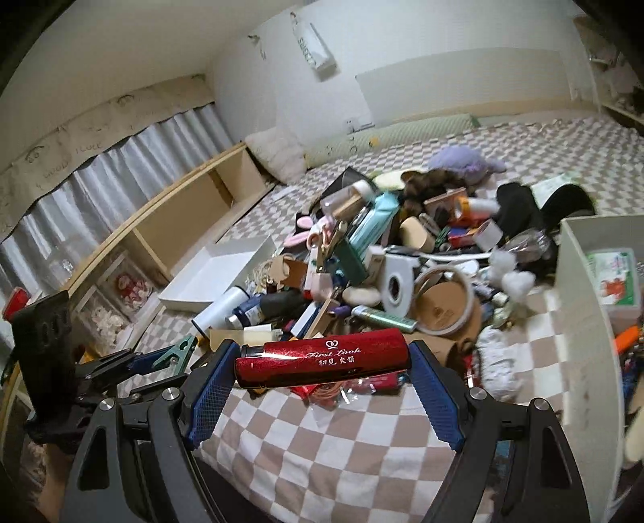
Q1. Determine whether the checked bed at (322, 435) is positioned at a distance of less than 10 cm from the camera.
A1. no

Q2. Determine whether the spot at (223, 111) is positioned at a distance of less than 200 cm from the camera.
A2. yes

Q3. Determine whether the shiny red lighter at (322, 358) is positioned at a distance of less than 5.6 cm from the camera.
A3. no

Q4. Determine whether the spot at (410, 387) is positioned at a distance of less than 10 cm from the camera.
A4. no

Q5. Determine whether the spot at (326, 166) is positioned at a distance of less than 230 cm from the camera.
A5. yes

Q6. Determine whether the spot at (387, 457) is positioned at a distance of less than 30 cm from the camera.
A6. yes

